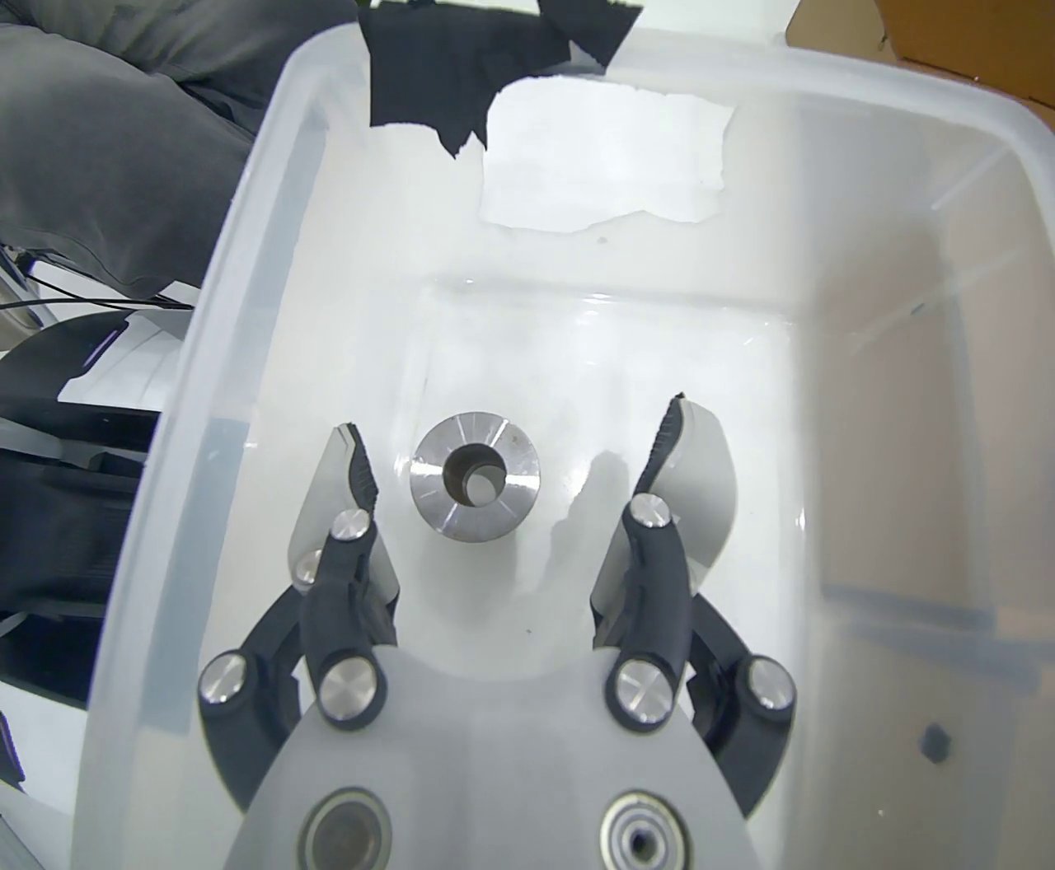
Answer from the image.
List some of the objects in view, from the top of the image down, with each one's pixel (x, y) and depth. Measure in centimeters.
- black tape: [442, 67], 9.8 cm
- white paper piece: [563, 154], 11.8 cm
- clear plastic bin: [865, 314], 13.9 cm
- metal cylinder ring: [475, 477], 12.5 cm

